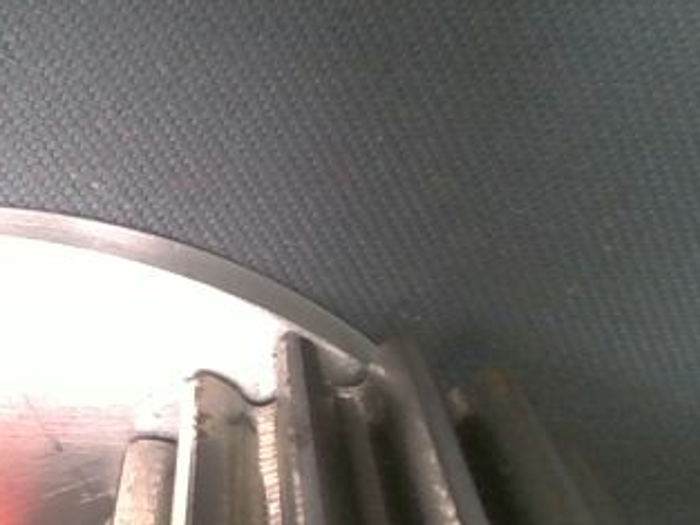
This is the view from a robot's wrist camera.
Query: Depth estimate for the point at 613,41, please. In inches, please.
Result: 3.3 inches
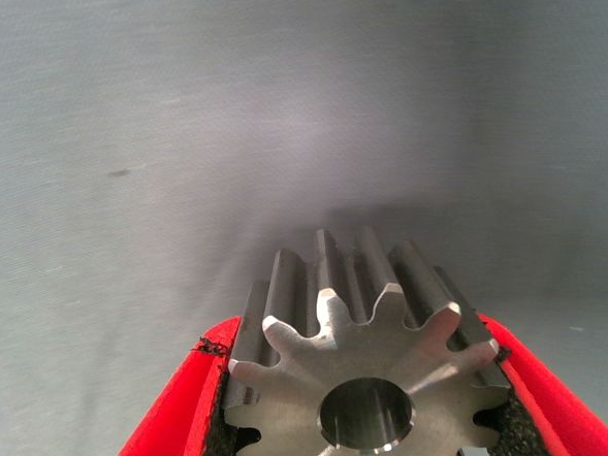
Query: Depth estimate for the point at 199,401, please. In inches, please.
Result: 2.6 inches
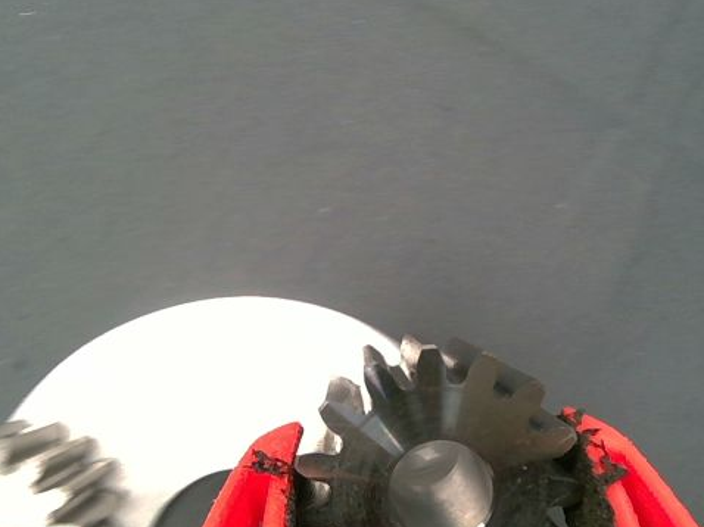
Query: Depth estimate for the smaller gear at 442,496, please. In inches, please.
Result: 3.1 inches
